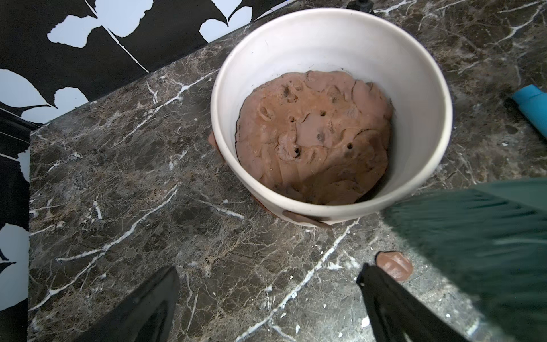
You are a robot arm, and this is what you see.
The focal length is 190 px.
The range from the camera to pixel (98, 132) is four hundred nine millimetres.
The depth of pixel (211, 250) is three hundred one millimetres.
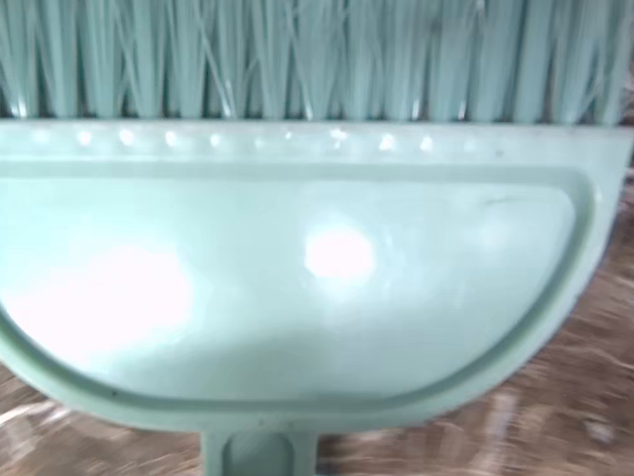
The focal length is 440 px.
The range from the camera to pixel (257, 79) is seventy-three millimetres.
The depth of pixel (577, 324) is two hundred sixty-two millimetres.
